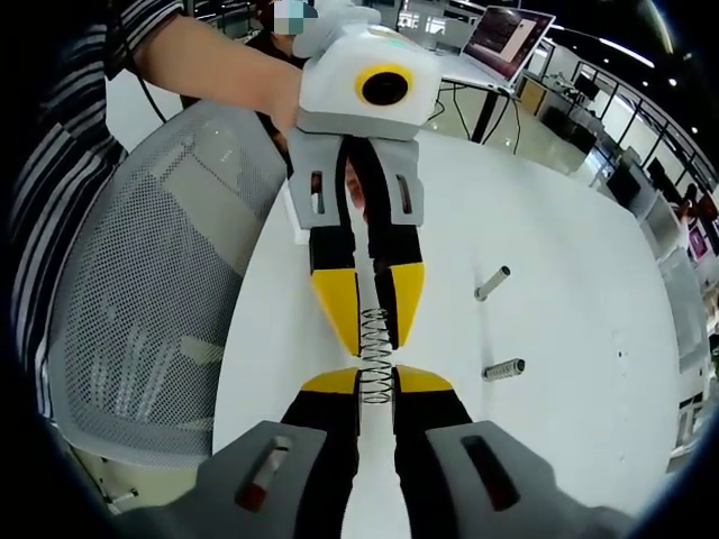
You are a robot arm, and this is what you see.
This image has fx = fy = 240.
**Question:** What's the depth of the spot at (554,147) in this frame? I need it in cm.
**Answer:** about 252.4 centimeters

**Question:** How far away from the viewer does the spot at (342,176) sit? I need it in cm.
**Answer:** about 12.9 centimeters

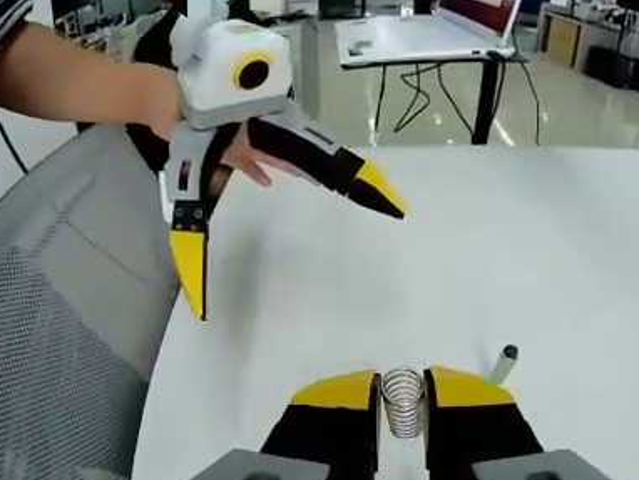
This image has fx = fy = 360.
**Question:** What's the depth of the spot at (347,266) in this frame? I need it in cm.
**Answer:** about 34.1 centimeters

**Question:** How far away from the viewer does the spot at (514,101) sit? I need it in cm.
**Answer:** about 261.5 centimeters

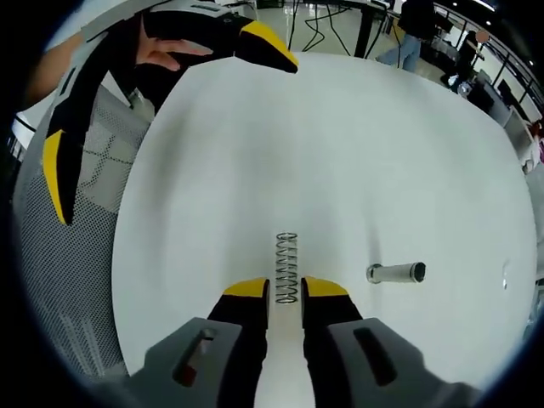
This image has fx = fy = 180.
**Question:** What's the depth of the spring at pixel (287,263) in this frame? I need it in cm.
**Answer:** about 12.6 centimeters

**Question:** How far away from the viewer does the metal pin at pixel (395,273) sit? I need it in cm.
**Answer:** about 8.5 centimeters

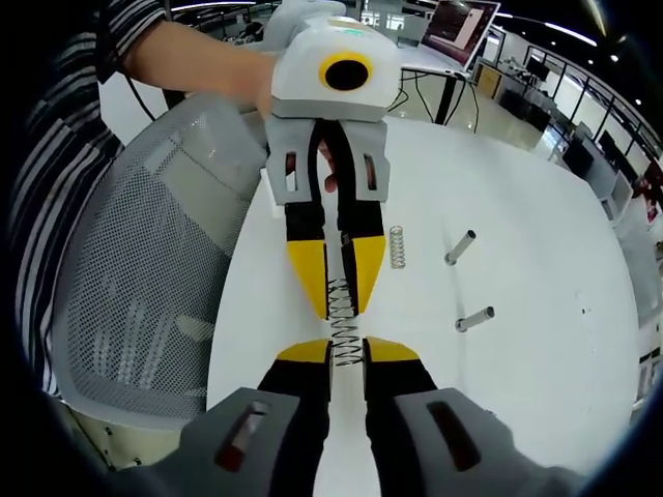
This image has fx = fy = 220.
**Question:** What's the depth of the spot at (306,249) in this frame? I need it in cm.
**Answer:** about 12.2 centimeters

**Question:** How far away from the viewer does the sprung pin at pixel (396,247) sit? I need it in cm.
**Answer:** about 25.5 centimeters

